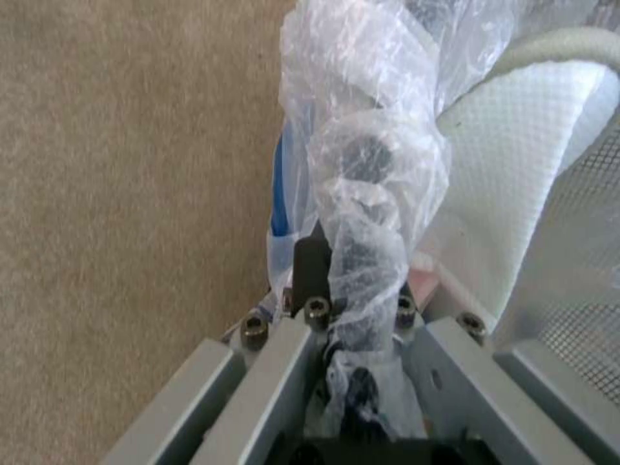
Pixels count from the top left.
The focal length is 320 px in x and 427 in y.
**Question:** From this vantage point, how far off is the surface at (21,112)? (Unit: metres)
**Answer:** approx. 0.308m

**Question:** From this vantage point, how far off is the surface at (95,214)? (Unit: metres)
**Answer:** approx. 0.320m

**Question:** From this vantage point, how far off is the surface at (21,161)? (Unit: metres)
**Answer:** approx. 0.304m

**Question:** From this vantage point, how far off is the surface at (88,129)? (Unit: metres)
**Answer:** approx. 0.325m

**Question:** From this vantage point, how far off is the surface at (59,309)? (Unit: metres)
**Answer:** approx. 0.303m

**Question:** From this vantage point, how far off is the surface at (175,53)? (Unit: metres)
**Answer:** approx. 0.360m

